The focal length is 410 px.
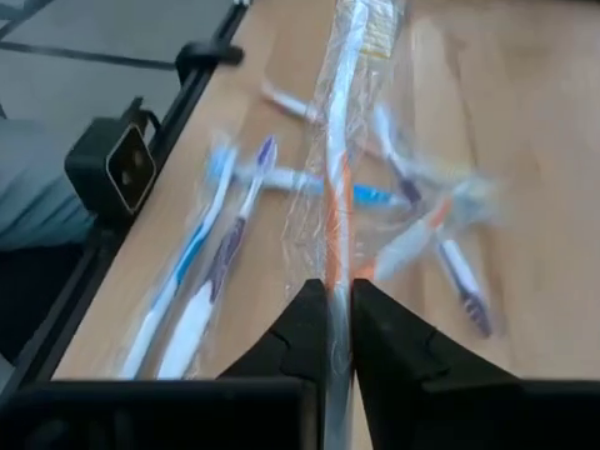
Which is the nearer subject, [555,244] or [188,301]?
[188,301]

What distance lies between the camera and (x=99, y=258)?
0.242m

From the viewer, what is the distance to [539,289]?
0.241 m

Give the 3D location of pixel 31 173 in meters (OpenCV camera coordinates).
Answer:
(-0.380, -0.073, 0.563)

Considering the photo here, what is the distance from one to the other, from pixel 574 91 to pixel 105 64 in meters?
2.036

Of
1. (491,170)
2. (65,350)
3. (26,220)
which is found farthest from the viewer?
(26,220)

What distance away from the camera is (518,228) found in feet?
0.886

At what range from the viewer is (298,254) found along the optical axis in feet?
0.813

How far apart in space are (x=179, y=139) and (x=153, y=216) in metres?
0.078

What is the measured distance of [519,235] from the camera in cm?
26.6

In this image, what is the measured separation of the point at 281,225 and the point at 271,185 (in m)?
0.035

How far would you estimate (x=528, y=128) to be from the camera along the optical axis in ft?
1.110

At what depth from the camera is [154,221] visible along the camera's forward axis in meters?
0.260

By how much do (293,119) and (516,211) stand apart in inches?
7.16

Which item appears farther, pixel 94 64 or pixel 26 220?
pixel 94 64

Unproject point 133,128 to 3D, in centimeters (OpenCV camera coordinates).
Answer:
(-10.1, -5.9, 24.3)

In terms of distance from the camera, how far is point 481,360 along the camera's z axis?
0.063 m
